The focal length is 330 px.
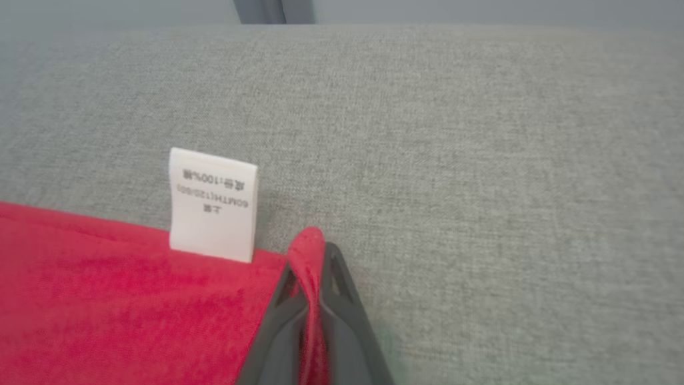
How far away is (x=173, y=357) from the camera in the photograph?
80mm

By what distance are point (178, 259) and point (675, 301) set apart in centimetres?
14.1

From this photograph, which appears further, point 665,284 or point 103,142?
point 103,142

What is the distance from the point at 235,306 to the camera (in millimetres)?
88

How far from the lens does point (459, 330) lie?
0.087 metres

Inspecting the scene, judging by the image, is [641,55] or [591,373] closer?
[591,373]

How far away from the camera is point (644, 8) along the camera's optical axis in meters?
0.402

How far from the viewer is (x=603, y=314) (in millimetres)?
89

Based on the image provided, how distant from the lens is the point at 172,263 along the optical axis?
0.314 feet

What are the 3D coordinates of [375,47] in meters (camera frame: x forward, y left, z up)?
(0.161, -0.015, 0.067)

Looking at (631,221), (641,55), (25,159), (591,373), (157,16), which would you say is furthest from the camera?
(157,16)

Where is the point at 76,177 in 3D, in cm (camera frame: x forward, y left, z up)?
(11.9, 10.4, 0.6)

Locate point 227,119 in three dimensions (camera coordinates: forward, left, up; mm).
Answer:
(135, 48, 30)

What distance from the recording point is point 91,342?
0.267 feet

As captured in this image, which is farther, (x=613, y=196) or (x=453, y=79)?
(x=453, y=79)

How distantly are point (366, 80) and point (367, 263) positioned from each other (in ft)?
0.277

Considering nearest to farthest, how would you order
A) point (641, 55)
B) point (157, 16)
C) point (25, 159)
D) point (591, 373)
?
1. point (591, 373)
2. point (25, 159)
3. point (641, 55)
4. point (157, 16)

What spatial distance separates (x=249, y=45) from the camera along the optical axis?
0.550 feet

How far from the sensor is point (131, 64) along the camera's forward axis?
163 mm

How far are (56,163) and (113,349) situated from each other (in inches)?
3.47

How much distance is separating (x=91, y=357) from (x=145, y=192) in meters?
0.057

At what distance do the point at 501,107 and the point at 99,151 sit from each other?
0.524 feet

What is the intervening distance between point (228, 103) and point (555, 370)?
14.4cm
